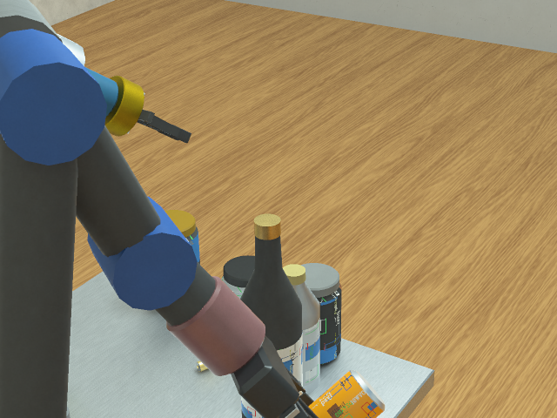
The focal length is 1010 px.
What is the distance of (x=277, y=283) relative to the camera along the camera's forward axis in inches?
45.11

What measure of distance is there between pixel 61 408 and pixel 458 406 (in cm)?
163.5

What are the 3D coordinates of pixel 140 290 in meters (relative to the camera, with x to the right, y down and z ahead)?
(-0.120, 0.071, 0.886)

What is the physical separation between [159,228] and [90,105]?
0.591ft

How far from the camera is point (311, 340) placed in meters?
1.295

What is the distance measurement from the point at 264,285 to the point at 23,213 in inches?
17.05

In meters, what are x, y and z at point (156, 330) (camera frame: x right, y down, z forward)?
(-0.177, 0.176, 1.468)

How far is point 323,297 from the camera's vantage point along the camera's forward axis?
1.335m

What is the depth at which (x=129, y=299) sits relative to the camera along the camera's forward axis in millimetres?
885

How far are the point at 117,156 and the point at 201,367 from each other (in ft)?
2.039

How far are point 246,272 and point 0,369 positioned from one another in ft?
2.054

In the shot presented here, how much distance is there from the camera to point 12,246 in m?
0.770

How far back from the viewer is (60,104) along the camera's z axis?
0.714 m

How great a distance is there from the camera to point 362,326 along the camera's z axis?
2639 mm

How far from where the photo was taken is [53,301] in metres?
0.795

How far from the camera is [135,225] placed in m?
0.849

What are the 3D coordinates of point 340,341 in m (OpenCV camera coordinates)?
(0.086, 0.184, 1.397)
